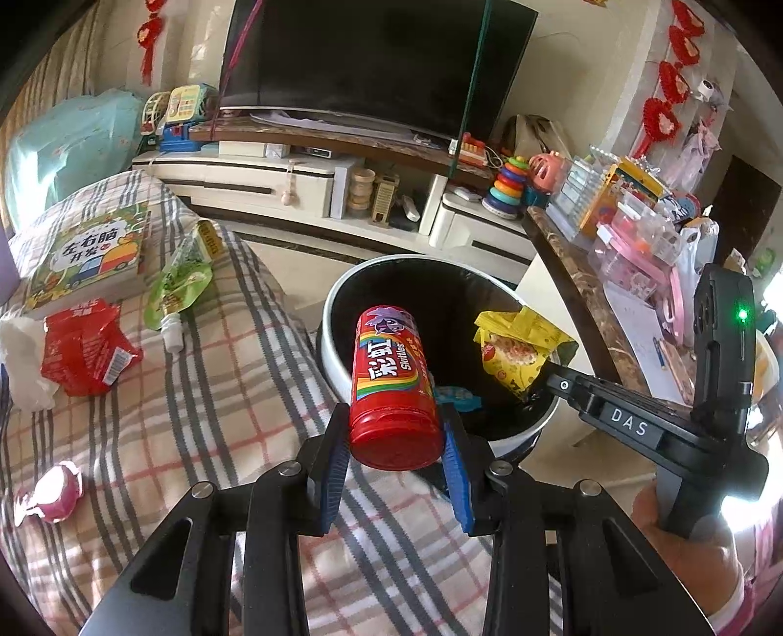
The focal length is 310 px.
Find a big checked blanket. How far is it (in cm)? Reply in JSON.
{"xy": [210, 391], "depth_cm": 17.1}
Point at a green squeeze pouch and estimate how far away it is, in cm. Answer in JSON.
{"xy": [178, 288], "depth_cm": 19.6}
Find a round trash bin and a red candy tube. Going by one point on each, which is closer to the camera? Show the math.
Round trash bin: pixel (338, 377), depth ≈ 18.4 cm
Red candy tube: pixel (391, 382), depth ≈ 11.2 cm
Comparison: 11.2 < 18.4
Closer to the camera: red candy tube
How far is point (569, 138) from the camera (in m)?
1.015
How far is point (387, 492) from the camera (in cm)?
16.6
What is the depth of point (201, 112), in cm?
97.1
